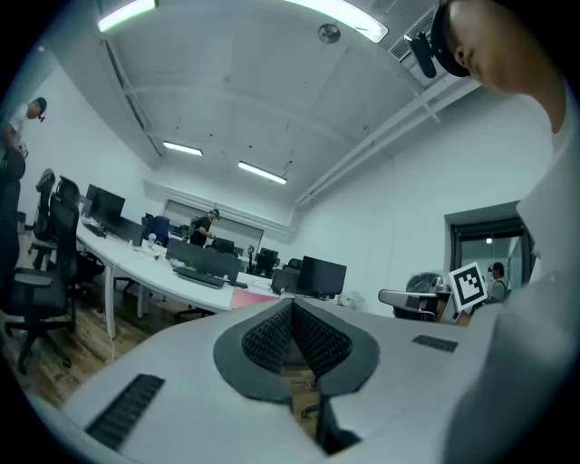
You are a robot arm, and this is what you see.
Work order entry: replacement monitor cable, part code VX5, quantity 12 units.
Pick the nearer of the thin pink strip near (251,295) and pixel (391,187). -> The thin pink strip near (251,295).
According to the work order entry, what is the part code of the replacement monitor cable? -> VX5
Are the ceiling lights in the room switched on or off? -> The ceiling lights are switched on.
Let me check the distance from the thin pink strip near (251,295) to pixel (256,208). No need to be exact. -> Approx. 3.5 meters.
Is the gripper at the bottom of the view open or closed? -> The gripper appears to be open, with a gap between its two textured fingers.
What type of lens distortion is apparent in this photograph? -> Wide-angle fisheye distortion
